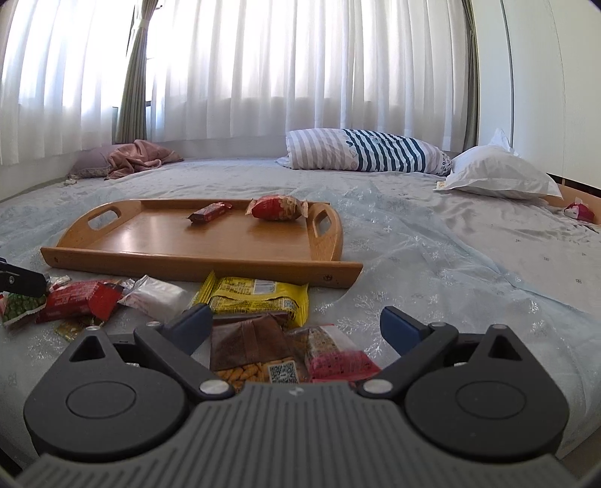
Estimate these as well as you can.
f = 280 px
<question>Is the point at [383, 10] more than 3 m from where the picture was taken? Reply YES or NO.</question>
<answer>NO</answer>
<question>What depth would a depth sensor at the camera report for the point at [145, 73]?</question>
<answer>Around 1.41 m</answer>
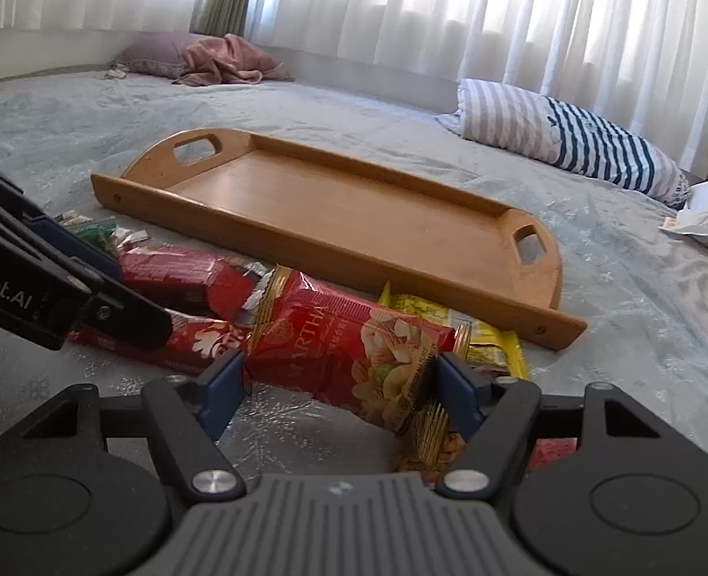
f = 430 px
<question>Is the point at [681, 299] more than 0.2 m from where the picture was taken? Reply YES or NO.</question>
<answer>YES</answer>
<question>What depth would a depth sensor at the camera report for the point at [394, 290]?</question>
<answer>Around 0.27 m</answer>
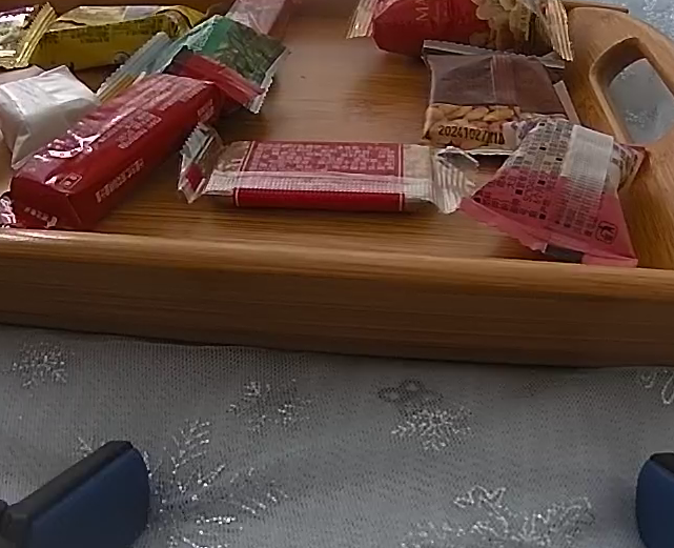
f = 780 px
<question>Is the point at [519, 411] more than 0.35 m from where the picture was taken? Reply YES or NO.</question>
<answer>NO</answer>
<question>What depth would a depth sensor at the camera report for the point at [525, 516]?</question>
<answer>Around 0.14 m</answer>
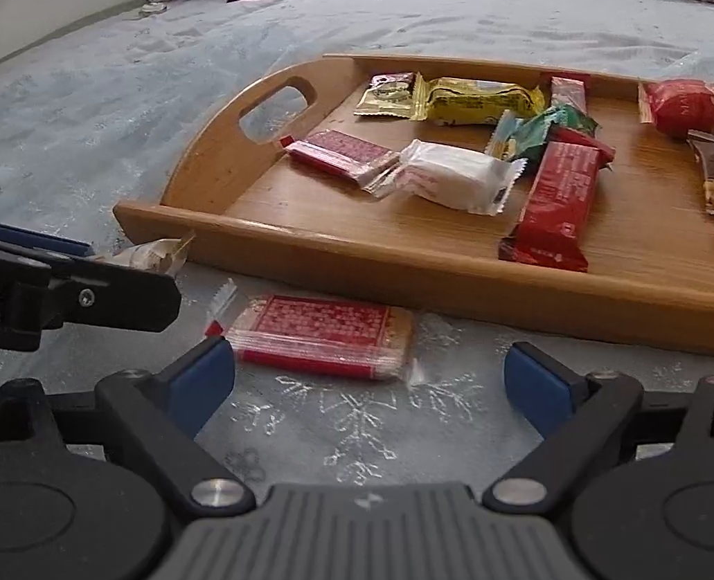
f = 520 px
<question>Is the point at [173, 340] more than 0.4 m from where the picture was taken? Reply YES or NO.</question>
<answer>NO</answer>
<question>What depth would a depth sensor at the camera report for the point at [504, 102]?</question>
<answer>Around 0.29 m</answer>
